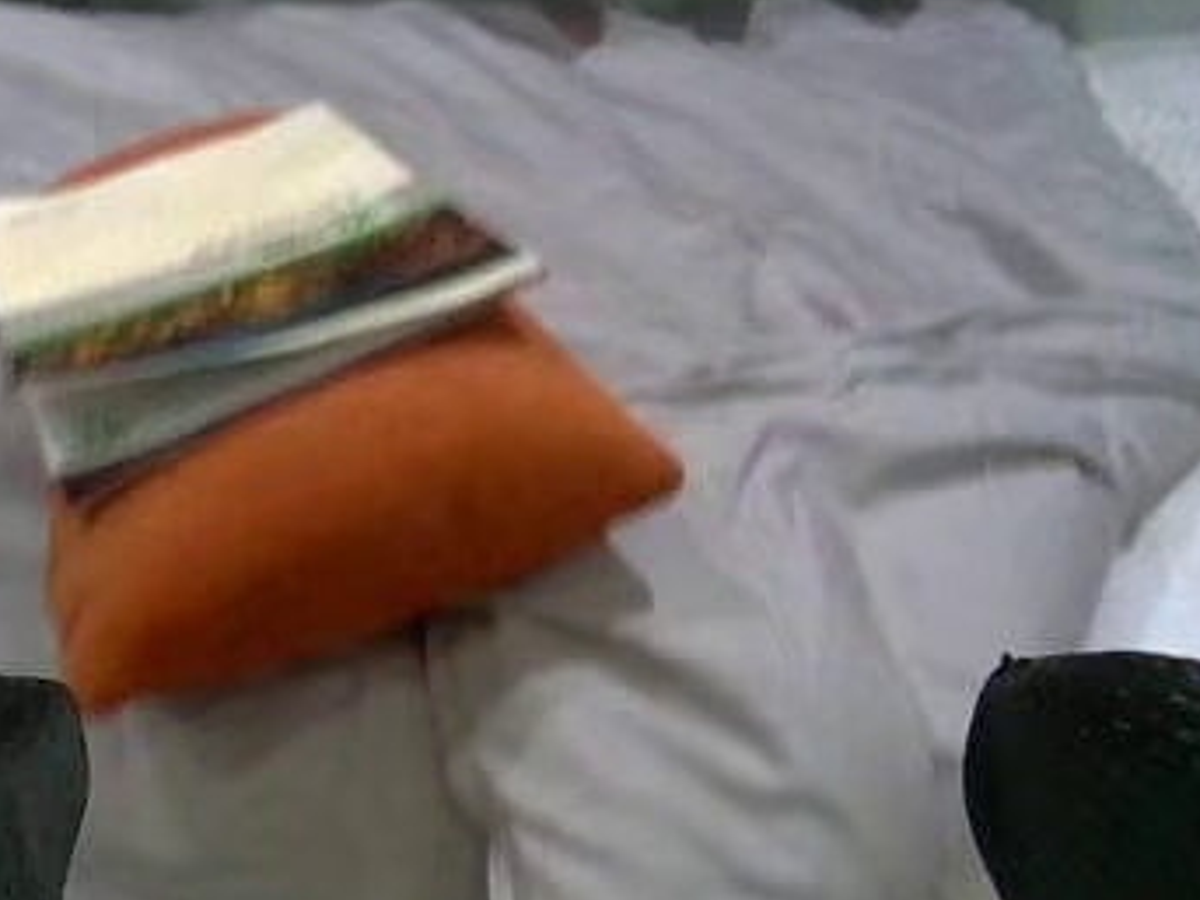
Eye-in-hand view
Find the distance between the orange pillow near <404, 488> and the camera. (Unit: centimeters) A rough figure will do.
About 50 cm

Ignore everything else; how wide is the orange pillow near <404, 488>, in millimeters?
About 93 mm

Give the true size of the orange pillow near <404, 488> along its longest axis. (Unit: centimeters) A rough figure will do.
About 21 cm

